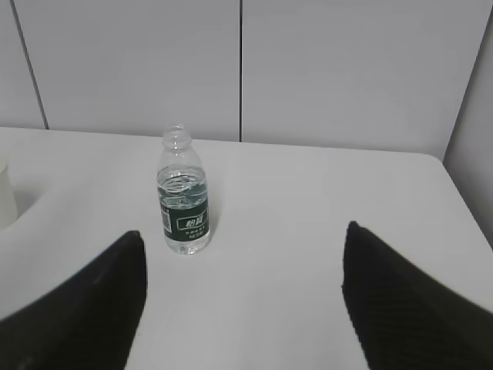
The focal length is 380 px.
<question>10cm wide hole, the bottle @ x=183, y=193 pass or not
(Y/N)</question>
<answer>Y</answer>
